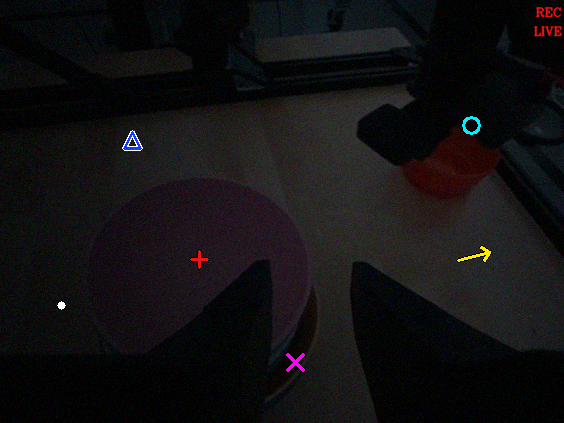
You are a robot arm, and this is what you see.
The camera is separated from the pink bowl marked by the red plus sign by 12.4 in.
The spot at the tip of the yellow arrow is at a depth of 17.9 in.
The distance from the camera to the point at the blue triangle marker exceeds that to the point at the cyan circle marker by 8.2 in.
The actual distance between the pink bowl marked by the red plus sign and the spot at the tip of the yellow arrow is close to 13.5 in.
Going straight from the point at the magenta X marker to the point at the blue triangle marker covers 16.4 in.
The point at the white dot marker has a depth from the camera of 15.4 in.
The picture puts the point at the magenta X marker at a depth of 10.9 in.
